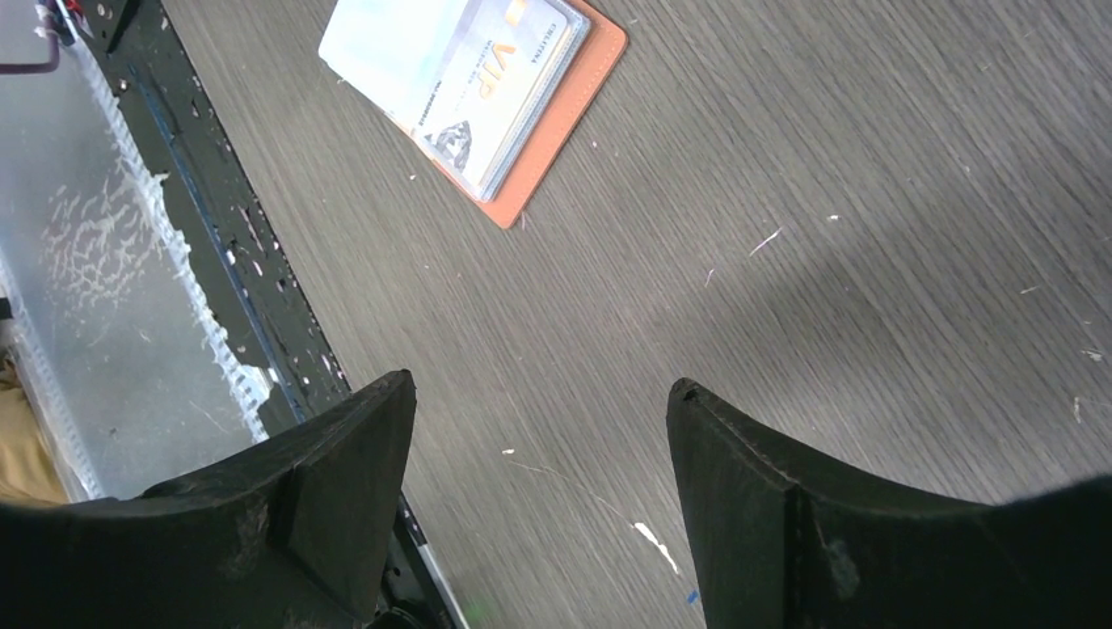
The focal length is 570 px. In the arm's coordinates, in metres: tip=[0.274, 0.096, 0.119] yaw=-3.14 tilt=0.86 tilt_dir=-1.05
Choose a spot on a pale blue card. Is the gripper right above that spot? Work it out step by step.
Pale blue card: at (387, 46)
Going straight down, the gripper lands at: (671, 328)
Error right in the picture ≈ -0.150 m
Error up in the picture ≈ 0.135 m
Picture right, in the arm's axes = (cos(yaw), sin(yaw)) = (cos(-3.14), sin(-3.14)) = (-1.000, -0.002)
Picture up, in the arm's axes = (-sin(yaw), cos(yaw)) = (0.002, -1.000)
Move = error right × picture right + error up × picture up = -0.150 × (-1.000, -0.002) + 0.135 × (0.002, -1.000) = (0.150, -0.135) m
New position = tip + move = (0.274, 0.096) + (0.150, -0.135) = (0.424, -0.039) m
Length of the move = √(0.150² + (-0.135)²) = 0.202 m
Lined up (within 0.02 m)? 0.202 ≥ 0.02, so no
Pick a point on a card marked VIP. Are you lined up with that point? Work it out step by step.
Card marked VIP: at (505, 98)
Going straight down, the gripper lands at: (671, 328)
Error right in the picture ≈ -0.078 m
Error up in the picture ≈ 0.101 m
Picture right, in the arm's axes = (cos(yaw), sin(yaw)) = (cos(-3.14), sin(-3.14)) = (-1.000, -0.002)
Picture up, in the arm's axes = (-sin(yaw), cos(yaw)) = (0.002, -1.000)
Move = error right × picture right + error up × picture up = -0.078 × (-1.000, -0.002) + 0.101 × (0.002, -1.000) = (0.078, -0.101) m
New position = tip + move = (0.274, 0.096) + (0.078, -0.101) = (0.352, -0.005) m
Length of the move = √(0.078² + (-0.101)²) = 0.128 m
Lined up (within 0.02 m)? 0.128 ≥ 0.02, so no
